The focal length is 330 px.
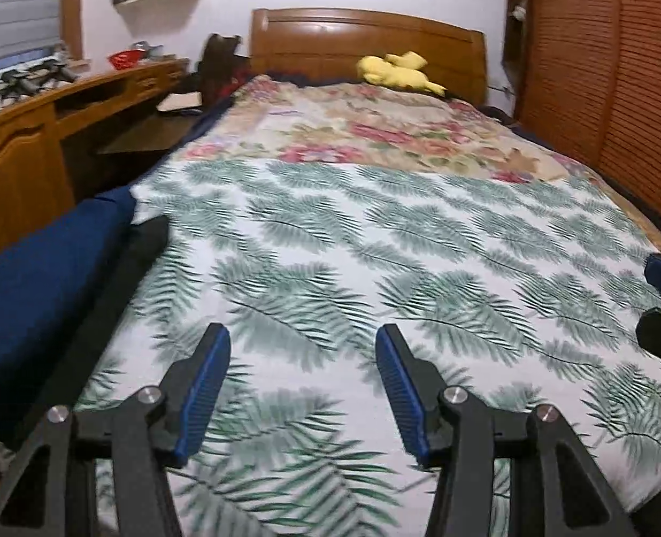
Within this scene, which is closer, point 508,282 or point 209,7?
point 508,282

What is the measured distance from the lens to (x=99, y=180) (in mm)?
1169

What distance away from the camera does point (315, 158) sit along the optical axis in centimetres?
79.1

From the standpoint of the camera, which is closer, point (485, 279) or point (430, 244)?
point (485, 279)

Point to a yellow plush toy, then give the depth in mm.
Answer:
[397, 70], 1558 mm

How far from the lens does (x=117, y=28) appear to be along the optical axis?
4.324 feet

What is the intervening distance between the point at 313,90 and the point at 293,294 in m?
1.437

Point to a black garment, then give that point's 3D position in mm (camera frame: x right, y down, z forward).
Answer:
[116,303], at (-227, 41, 296)

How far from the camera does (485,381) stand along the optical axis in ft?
0.955

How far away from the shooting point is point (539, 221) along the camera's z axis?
24.05 inches

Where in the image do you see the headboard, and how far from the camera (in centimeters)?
(367, 36), 158.5 centimeters

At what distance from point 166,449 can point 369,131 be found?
113.8cm

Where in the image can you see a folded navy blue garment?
[14, 298]

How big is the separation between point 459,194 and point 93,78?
1.392m

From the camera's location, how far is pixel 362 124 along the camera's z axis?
114.6 centimetres

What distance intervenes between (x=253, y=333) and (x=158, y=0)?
2224 mm

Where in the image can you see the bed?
[362,239]

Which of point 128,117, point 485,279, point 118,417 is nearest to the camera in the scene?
point 118,417

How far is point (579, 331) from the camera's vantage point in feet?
1.156

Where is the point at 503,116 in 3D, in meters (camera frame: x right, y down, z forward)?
(0.995, -0.827, 1.522)

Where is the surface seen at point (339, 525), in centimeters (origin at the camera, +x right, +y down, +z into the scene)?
(1.1, 18.3, 18.1)

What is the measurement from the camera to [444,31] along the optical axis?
156.9 cm
